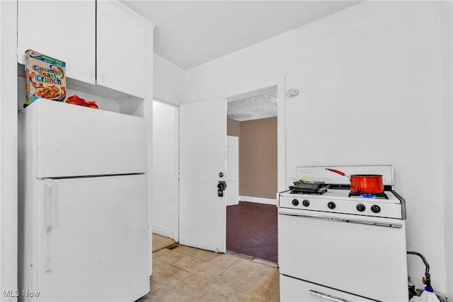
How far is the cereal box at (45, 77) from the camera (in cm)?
147.3
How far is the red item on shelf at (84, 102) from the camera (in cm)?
169.4
